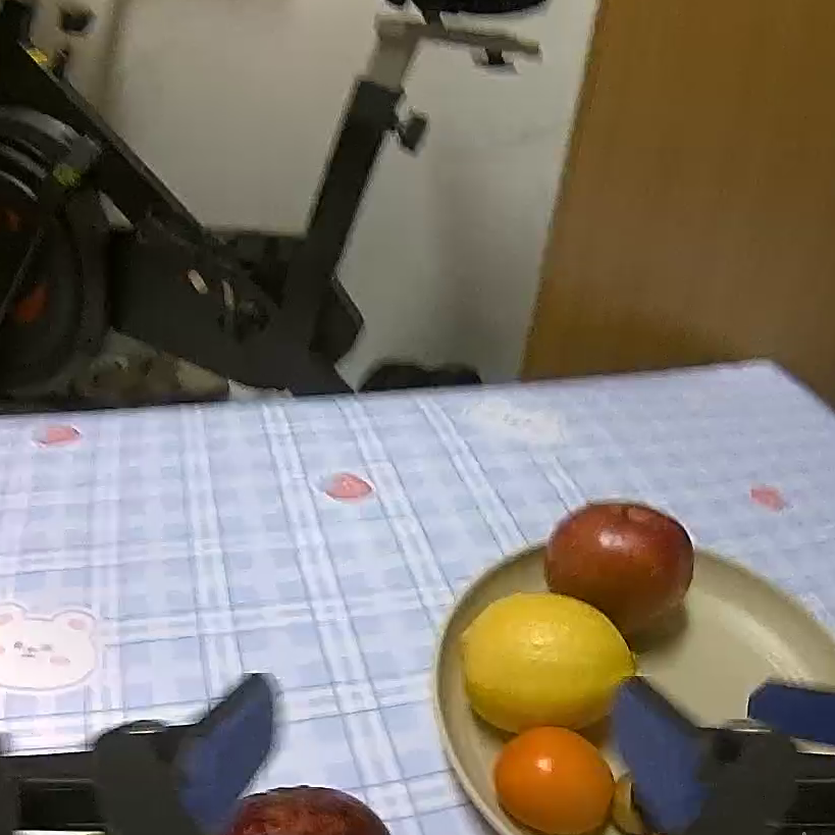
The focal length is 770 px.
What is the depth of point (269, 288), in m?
0.998
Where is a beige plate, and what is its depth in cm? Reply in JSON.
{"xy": [782, 636], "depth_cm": 35.0}
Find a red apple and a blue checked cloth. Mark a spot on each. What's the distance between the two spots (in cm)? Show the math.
Red apple: at (619, 566), depth ≈ 30.9 cm
Blue checked cloth: at (149, 555), depth ≈ 33.8 cm
Offset across the image ≈ 21.2 cm
Depth offset = 33.8 − 30.9 = 2.9 cm
Straight-line distance = √(offset across the image² + depth offset²) = √(21.2² + 2.9²) = 21.4 cm
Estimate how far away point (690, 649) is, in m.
0.340
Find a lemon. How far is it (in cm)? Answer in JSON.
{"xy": [542, 663], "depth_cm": 26.7}
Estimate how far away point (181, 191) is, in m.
1.131
